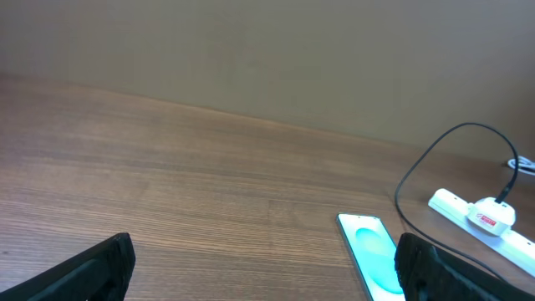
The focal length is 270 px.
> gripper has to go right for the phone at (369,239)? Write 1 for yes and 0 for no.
1
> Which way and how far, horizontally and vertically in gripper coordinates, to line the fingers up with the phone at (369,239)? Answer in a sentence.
Aligning the claw with the phone at (369,239) in gripper coordinates takes 0.135 meters to the right and 0.191 meters down.
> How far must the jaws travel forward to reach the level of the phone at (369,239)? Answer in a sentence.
Along the gripper's pointing direction, the phone at (369,239) lies ahead of the fingertips by 0.201 meters.
